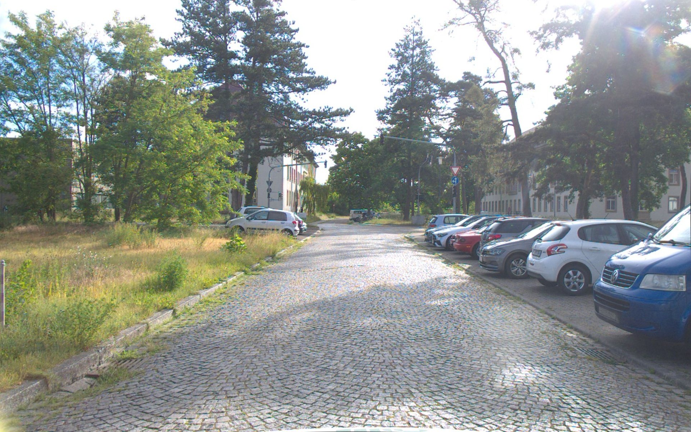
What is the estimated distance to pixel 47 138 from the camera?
25.2 metres

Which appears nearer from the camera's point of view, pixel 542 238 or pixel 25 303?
pixel 25 303

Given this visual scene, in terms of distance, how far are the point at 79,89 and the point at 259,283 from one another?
22593 mm

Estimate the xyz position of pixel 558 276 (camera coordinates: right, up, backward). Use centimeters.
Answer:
(434, -118, -1183)

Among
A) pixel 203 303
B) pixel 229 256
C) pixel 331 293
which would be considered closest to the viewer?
pixel 203 303

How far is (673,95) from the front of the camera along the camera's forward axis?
27.5 m

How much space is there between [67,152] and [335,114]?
2512 cm

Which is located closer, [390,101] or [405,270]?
[405,270]

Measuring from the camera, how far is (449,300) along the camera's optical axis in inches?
406

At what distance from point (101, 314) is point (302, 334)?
7.84 feet

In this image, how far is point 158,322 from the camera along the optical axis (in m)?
8.01

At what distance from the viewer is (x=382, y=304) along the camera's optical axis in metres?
9.74

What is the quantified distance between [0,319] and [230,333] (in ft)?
8.73

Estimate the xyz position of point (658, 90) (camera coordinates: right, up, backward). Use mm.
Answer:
(15360, 5890, -28407)

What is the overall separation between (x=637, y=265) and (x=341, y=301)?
184 inches

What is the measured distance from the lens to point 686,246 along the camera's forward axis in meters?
6.90

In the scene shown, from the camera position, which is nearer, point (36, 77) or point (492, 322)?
point (492, 322)

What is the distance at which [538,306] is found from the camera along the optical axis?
415 inches

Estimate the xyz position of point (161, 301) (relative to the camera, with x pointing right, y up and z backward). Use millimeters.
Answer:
(-2777, -1238, -8826)

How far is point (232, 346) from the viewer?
692 centimetres

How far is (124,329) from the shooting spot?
696 cm

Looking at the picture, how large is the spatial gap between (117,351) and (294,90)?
45.6m

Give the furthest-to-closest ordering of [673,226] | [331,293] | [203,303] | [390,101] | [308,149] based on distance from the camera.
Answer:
[390,101] → [308,149] → [331,293] → [203,303] → [673,226]
